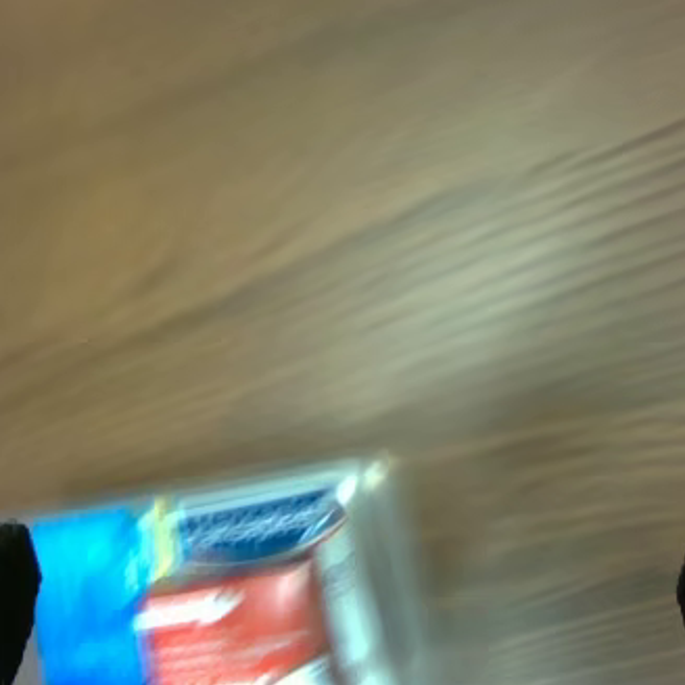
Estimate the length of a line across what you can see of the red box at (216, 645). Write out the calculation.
Physical size ≈ 6.8 cm
Opposite edges: (149, 658), (324, 625)
Size in pixels = √((324 − 149)² + (658 − 625)²) = 178 px
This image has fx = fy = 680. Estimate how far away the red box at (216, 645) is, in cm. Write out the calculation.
Depth = focal length × physical size ÷ size in pixels = 680 × 6.8 ÷ 178 = 26.0 cm
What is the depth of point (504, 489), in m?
0.314
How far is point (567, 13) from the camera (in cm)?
32.3
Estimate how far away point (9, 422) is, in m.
0.371
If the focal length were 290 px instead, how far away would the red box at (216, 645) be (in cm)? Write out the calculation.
Depth = focal length × physical size ÷ size in pixels = 290 × 6.8 ÷ 178 = 11.1 cm
